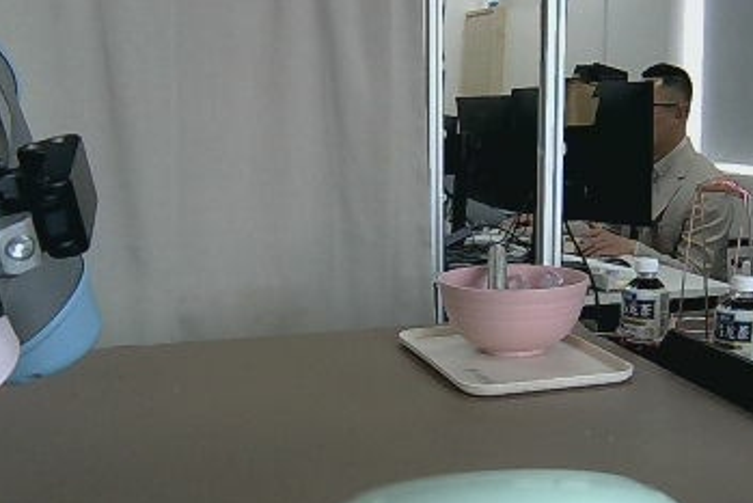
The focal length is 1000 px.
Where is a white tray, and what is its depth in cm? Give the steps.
Location: (574, 361)
Edges: (422, 357), (631, 372)
Apparent size = √((631 - 422)² + (372 - 357)²) = 210 px
Actual size ≈ 25.5 cm
Distance = focal length · actual size / apparent size = 1000 · 25.5 / 210 = 121.4 cm
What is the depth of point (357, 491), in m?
0.851
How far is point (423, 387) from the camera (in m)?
1.162
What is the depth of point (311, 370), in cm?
124.2
